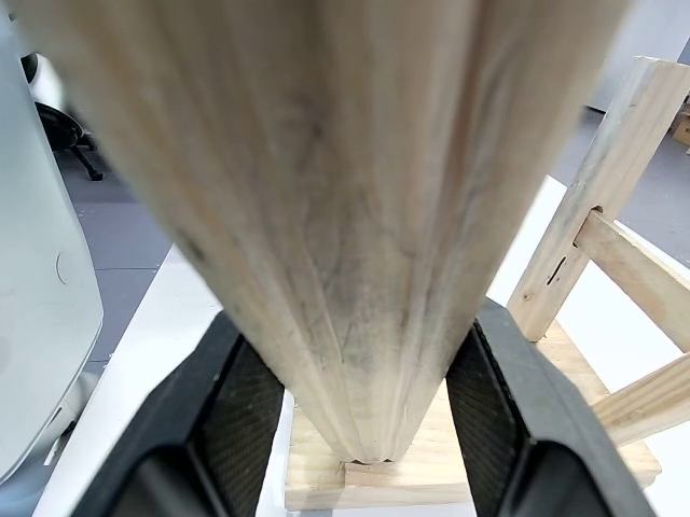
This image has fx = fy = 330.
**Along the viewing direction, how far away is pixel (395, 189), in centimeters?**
Depth: 4.3 cm.

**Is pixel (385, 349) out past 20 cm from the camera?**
no

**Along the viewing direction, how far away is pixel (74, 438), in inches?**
Around 8.5 in.

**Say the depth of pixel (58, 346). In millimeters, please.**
Close to 195 mm.

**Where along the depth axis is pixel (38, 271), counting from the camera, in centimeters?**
18.2 cm from the camera.

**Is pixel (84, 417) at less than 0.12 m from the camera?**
no

